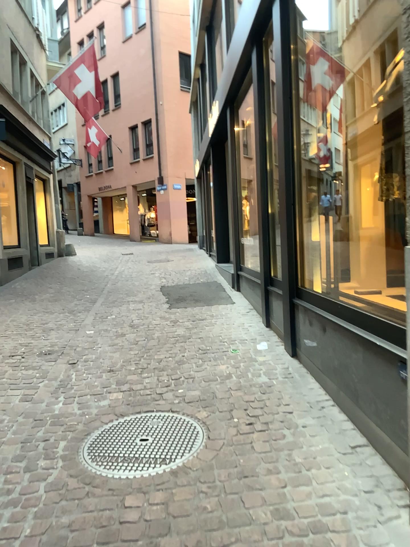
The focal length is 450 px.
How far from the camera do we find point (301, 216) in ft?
12.3

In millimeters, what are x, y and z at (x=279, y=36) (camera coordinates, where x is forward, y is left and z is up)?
(3627, -605, 1849)

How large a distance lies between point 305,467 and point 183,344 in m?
2.31

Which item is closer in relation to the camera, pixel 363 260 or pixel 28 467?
pixel 28 467

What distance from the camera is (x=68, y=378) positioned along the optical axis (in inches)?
144

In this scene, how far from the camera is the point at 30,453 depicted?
2545 mm

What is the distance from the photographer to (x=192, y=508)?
1968 mm

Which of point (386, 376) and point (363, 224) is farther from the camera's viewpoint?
point (363, 224)

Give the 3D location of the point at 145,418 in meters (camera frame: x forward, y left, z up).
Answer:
(2.87, 0.37, -0.96)

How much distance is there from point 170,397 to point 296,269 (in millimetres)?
1469

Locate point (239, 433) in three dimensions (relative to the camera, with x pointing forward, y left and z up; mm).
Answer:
(2582, -200, -946)

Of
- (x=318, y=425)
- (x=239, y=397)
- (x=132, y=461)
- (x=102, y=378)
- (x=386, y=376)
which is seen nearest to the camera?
(x=386, y=376)

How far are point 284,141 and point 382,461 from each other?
2.52 metres

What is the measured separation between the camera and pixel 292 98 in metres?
3.69

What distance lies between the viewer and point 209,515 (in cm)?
192

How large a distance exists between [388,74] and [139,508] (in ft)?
8.52

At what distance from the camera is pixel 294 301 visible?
371cm

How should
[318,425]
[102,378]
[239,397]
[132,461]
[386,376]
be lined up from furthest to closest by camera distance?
[102,378]
[239,397]
[318,425]
[132,461]
[386,376]

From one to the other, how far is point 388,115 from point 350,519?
6.91ft

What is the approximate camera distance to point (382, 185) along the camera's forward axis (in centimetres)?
294

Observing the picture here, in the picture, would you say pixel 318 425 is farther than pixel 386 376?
Yes

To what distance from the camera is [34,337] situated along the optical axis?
4.86 meters

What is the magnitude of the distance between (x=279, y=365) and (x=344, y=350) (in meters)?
1.02
